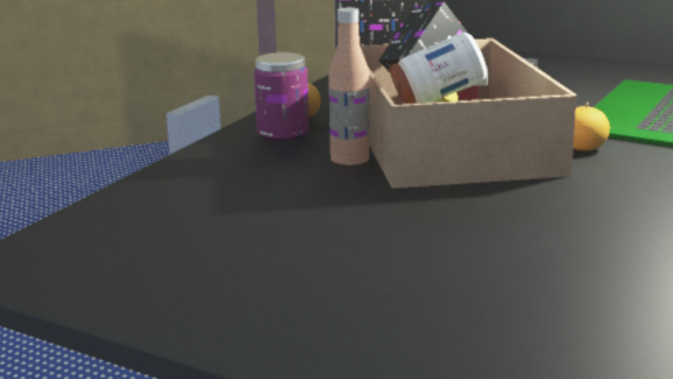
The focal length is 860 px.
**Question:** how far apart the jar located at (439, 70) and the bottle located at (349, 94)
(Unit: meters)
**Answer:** Approximately 0.14 m.

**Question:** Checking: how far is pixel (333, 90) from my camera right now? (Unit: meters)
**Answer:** Approximately 1.27 m.

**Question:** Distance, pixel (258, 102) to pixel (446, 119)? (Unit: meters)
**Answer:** Approximately 0.36 m.

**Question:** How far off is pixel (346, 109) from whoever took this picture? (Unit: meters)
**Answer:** Approximately 1.27 m.

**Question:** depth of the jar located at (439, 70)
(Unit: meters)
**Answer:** Approximately 1.25 m.

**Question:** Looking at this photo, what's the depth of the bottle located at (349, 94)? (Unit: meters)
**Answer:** Approximately 1.26 m.

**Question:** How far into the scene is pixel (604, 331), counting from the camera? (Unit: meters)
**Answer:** Approximately 0.86 m.

